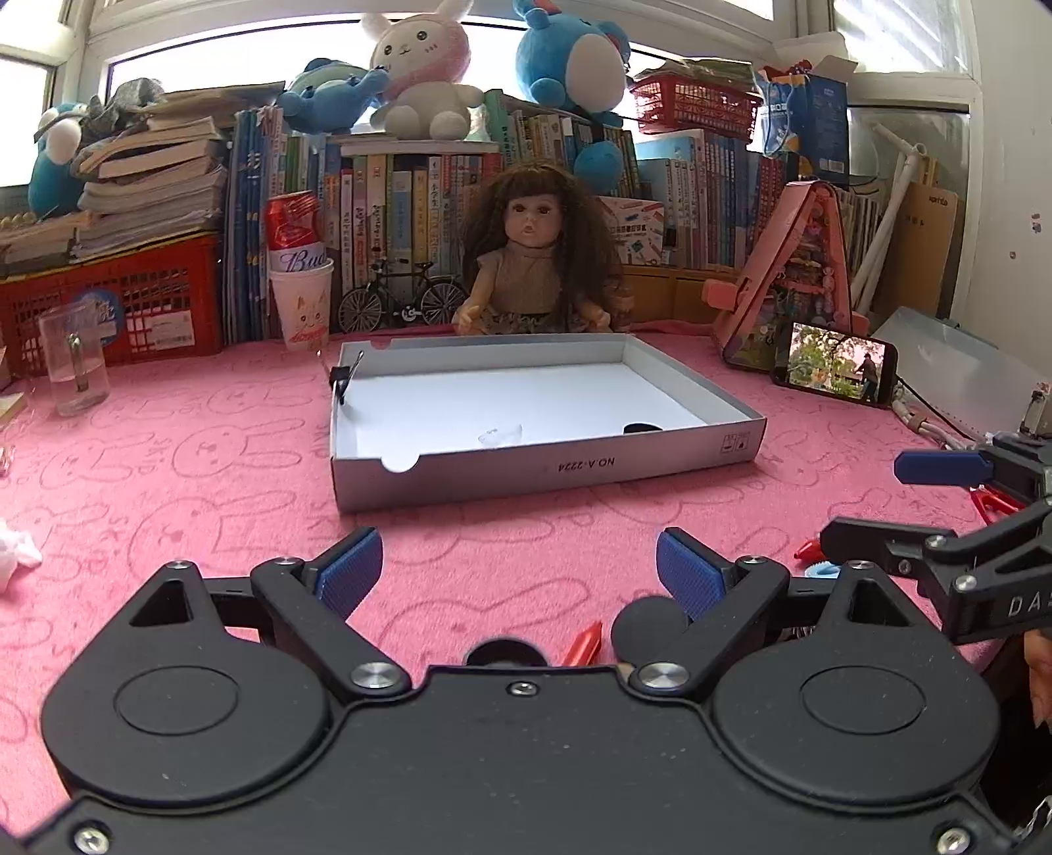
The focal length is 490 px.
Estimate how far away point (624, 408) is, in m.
0.421
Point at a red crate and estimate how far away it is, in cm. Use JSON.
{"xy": [670, 102], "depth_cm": 63.2}
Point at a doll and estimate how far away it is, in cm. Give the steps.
Location: (542, 265)
Opposite edges: (463, 249), (614, 246)
Apparent size = sqrt((614 - 463)**2 + (249 - 246)**2) = 151 px
Actual size ~ 18.2 cm
Distance = focal length * actual size / apparent size = 490 * 18.2 / 151 = 59.1 cm
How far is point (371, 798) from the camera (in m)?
0.038
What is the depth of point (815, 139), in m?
0.656
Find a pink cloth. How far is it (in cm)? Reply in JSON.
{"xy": [202, 461], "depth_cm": 29.5}
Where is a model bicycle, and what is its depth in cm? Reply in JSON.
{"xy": [367, 307], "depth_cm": 59.3}
